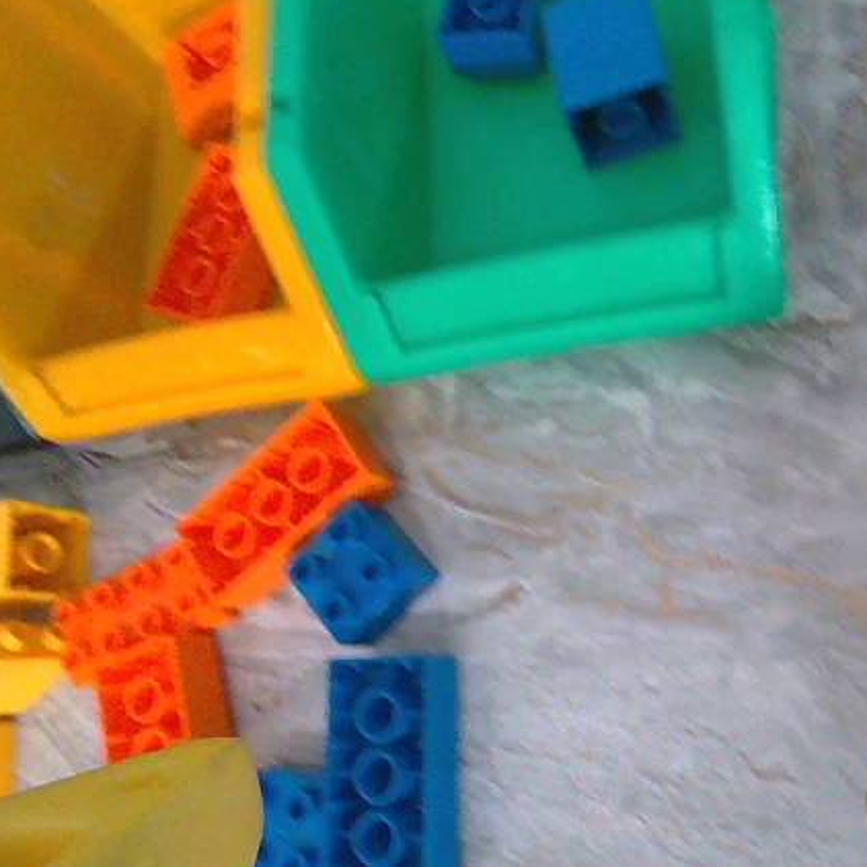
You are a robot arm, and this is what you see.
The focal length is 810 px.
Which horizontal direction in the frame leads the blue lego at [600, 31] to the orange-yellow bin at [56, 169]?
left

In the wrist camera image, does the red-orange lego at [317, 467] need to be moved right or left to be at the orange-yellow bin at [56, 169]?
left

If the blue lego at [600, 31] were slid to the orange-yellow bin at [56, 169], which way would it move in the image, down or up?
down

